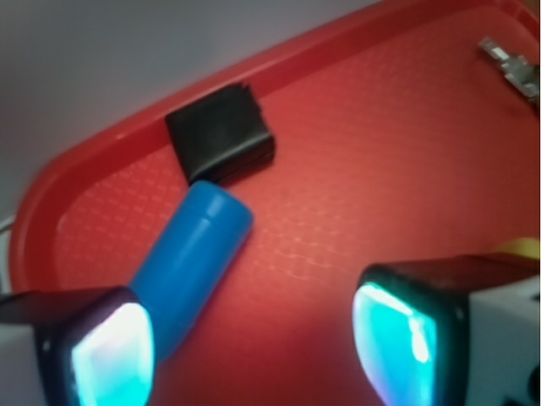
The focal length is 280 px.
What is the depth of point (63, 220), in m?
0.150
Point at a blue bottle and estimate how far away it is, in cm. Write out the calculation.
Pixel: (184, 266)
Endpoints: (151, 250), (213, 289)
Apparent size = sqrt((213 - 151)^2 + (289 - 250)^2) = 73 px
Actual size ≈ 3.1 cm
Depth = focal length * actual size / apparent size = 280 * 3.1 / 73 = 11.9 cm
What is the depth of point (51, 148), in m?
0.148
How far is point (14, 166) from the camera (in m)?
0.144
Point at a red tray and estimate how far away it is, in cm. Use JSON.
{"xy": [408, 156], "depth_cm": 15.0}
